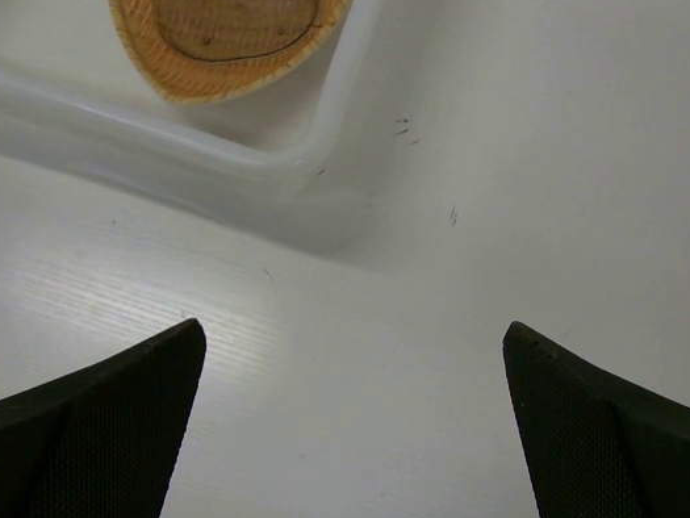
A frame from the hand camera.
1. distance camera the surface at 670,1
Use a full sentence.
Seen from the camera, the surface at 670,1 lies at a depth of 50.1 centimetres.
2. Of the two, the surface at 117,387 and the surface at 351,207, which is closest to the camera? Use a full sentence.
Of the two, the surface at 117,387 and the surface at 351,207, the one nearest the camera is the surface at 117,387.
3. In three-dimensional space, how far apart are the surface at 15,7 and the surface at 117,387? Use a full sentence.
Taking depth into account, the surface at 15,7 and the surface at 117,387 are 51.8 centimetres apart.
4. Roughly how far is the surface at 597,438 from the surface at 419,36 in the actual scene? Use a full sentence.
A straight line from the surface at 597,438 to the surface at 419,36 would be 46.4 centimetres long.
